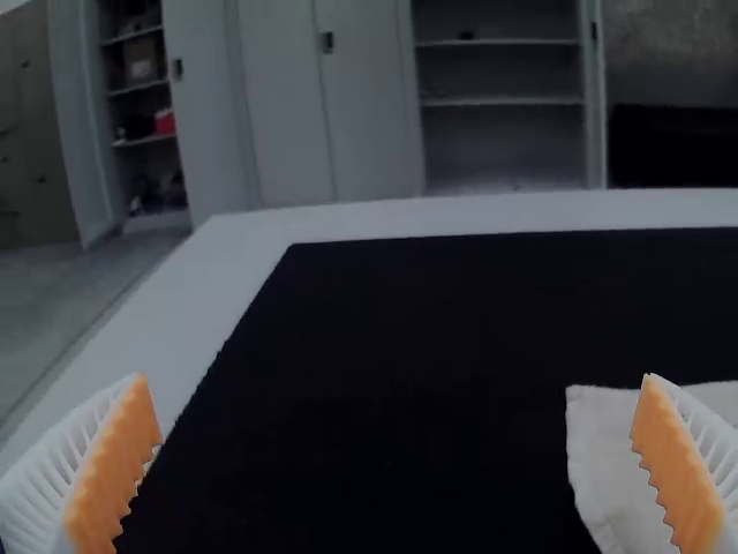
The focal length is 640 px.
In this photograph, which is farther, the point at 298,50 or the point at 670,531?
the point at 298,50

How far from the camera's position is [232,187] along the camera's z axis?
3.569 m

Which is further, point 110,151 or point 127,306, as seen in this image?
point 110,151

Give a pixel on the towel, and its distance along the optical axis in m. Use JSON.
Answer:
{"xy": [611, 463], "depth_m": 0.415}

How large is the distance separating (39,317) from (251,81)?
1.806 meters

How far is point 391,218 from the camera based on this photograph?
1.020 meters

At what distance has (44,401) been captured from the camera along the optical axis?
1.908 feet

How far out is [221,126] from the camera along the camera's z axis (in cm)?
340.6

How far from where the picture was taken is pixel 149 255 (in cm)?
343.0

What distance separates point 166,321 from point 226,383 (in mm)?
217

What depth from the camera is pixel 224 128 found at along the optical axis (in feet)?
11.246

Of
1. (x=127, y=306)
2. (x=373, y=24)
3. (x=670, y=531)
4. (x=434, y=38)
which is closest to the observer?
(x=670, y=531)

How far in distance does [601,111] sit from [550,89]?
858 mm

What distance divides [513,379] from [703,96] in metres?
4.011

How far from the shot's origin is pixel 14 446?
494mm

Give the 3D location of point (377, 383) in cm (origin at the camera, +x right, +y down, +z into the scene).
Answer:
(-2.2, 8.3, 55.0)

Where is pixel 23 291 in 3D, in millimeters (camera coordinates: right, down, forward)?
(-2232, 18, 3108)

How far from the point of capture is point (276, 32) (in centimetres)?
329.3
